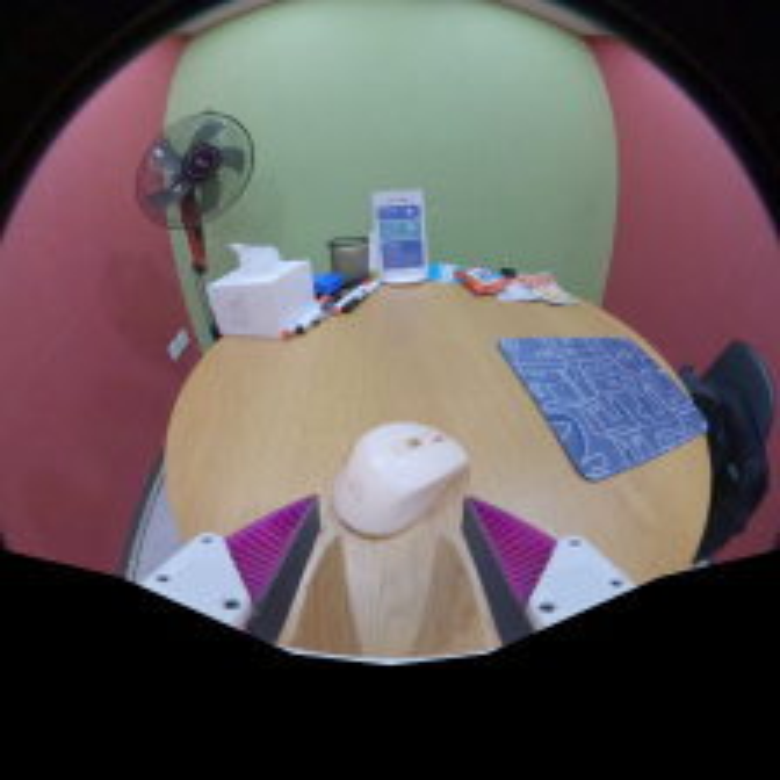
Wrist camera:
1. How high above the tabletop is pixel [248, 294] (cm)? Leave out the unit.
7.7
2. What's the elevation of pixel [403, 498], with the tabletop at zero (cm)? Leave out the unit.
2.9
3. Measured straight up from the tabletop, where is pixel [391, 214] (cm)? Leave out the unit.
15.0
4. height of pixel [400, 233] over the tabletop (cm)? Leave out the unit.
11.1
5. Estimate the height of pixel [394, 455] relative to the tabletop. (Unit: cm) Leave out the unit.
4.2
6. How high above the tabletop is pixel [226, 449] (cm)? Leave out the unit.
0.0
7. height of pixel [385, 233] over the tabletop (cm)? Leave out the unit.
11.2
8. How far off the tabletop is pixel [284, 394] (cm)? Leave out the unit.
0.0
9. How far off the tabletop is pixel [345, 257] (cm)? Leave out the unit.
6.9
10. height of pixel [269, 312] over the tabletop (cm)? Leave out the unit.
4.7
